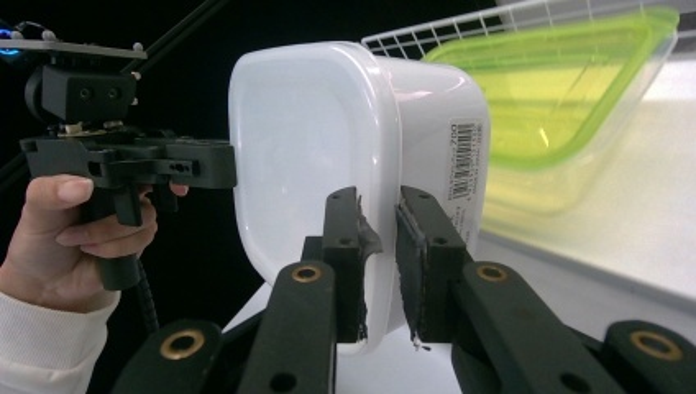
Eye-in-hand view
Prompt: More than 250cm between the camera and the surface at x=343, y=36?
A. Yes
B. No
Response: B.

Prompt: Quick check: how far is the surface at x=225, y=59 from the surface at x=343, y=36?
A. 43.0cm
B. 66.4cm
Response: A.

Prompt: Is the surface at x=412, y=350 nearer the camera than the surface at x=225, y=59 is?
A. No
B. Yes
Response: B.

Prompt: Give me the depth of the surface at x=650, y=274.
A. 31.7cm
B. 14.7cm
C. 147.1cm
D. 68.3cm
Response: B.

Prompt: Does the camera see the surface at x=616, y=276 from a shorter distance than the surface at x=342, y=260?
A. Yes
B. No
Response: B.

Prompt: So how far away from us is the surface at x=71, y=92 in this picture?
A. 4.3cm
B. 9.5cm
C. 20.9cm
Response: C.

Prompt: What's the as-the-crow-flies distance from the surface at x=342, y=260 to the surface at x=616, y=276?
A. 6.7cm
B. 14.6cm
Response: B.

